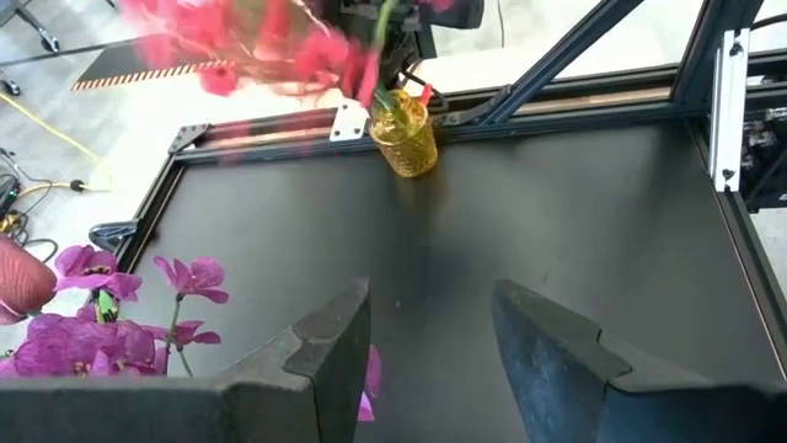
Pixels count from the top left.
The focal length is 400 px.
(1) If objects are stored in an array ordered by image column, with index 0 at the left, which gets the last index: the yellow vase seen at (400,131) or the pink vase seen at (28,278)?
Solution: The yellow vase.
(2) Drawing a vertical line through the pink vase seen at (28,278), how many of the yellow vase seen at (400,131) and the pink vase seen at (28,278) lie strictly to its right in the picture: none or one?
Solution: One.
